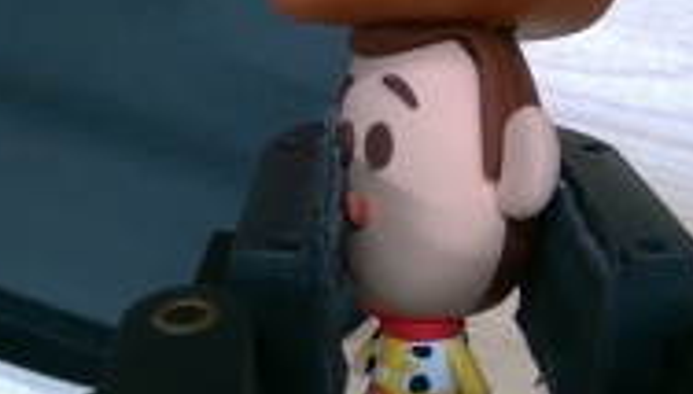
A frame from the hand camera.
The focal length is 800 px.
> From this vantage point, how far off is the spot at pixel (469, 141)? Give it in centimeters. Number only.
9.1
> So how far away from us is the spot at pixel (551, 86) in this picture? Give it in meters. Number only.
0.232
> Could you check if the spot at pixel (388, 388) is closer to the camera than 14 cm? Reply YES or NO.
YES
